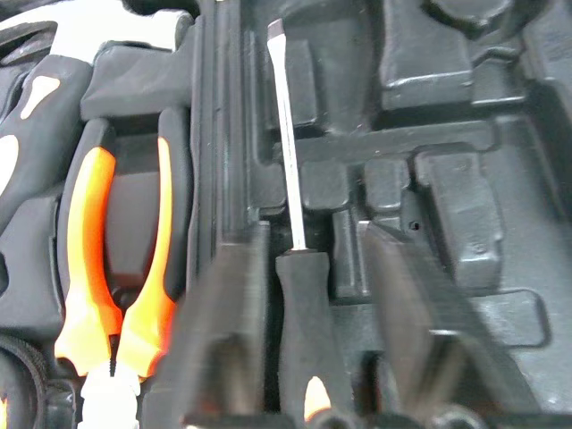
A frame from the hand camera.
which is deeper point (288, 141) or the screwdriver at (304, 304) point (288, 141)
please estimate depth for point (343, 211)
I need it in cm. 12.4 cm
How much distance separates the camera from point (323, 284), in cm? 11.3 cm
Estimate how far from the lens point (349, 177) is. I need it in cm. 12.8 cm
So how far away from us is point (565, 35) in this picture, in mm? 130 mm
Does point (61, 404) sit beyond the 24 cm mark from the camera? no
